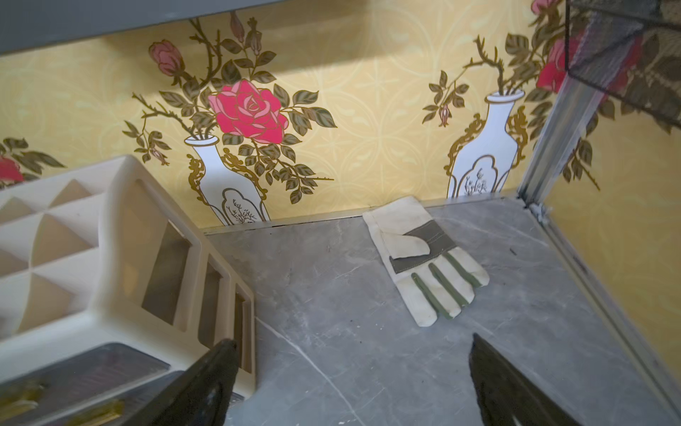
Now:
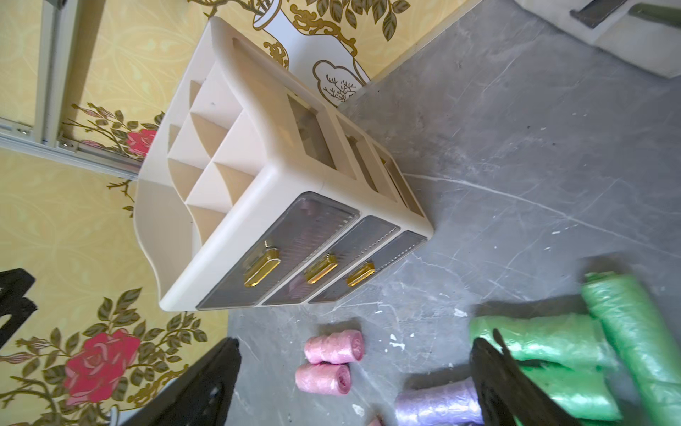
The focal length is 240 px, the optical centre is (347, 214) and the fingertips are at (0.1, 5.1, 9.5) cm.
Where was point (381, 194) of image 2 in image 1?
[207, 347]
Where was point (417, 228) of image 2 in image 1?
[236, 387]
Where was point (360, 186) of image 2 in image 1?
[185, 339]
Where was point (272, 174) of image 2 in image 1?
[84, 322]
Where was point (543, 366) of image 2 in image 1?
out of view
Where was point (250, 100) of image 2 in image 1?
[110, 245]
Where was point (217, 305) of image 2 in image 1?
out of view
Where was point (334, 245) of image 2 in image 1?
[124, 393]
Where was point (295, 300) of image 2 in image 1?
out of view
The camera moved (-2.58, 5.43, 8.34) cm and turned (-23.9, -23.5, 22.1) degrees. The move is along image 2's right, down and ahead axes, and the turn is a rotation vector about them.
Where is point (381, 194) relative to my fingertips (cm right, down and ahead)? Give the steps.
Same point in image 1: (207, 347)
Lens distortion: small, but non-square pixels can throw off triangulation
Depth ≈ 24.8 cm
Right of the camera ≈ 3.5 cm
Down from the camera ≈ -1.9 cm
From the fingertips = (right, down, depth) − fingertips = (3.5, -1.9, 24.8) − (0.1, 5.1, 9.5) = (3.4, -7.0, 15.3) cm
Would closing now pinch that exact spot? no
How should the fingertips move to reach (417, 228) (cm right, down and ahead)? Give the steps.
Same point in image 1: (236, 387)
Lens distortion: small, but non-square pixels can throw off triangulation
Depth ≈ 29.4 cm
Right of the camera = (x − centre x) × depth ÷ focal length = (417 − 347) × 29.4 ÷ 240 = 8.6 cm
Down from the camera = (y − centre y) × depth ÷ focal length = (228 − 214) × 29.4 ÷ 240 = 1.7 cm
From the fingertips = (right, down, depth) − fingertips = (8.6, 1.7, 29.4) − (0.1, 5.1, 9.5) = (8.5, -3.4, 19.9) cm
Would closing now pinch that exact spot? no
